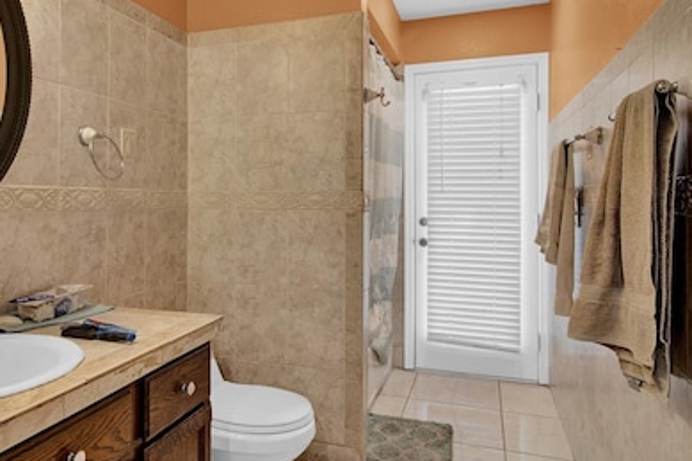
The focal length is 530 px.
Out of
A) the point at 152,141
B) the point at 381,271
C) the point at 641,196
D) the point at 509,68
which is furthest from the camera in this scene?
the point at 509,68

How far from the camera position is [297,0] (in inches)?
91.2

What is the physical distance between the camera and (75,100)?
1.70 meters

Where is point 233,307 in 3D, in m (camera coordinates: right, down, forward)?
(-0.53, 0.35, 2.46)

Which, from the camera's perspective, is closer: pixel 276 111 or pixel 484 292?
pixel 276 111

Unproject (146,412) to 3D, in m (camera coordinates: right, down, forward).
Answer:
(-0.49, 0.44, 1.27)

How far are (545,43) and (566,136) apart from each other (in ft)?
3.62

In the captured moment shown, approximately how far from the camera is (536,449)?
2821 mm

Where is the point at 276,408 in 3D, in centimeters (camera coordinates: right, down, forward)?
(-26, 65, 198)

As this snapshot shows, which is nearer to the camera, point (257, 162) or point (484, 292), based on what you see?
point (257, 162)

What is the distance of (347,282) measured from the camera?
2.34 meters

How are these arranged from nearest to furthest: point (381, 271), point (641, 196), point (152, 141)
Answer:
point (641, 196), point (152, 141), point (381, 271)

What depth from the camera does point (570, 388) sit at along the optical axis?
2.82 metres

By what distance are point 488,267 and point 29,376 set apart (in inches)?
120

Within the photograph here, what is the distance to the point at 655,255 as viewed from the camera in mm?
1261

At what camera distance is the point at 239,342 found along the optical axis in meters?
2.46

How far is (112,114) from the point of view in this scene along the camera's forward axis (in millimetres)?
1897

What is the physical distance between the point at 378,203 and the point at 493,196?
114cm

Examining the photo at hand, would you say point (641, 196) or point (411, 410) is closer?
point (641, 196)

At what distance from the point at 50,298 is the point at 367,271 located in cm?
146

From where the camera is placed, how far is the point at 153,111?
7.12 ft

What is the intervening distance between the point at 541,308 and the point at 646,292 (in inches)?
98.9

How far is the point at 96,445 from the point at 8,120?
0.95 metres
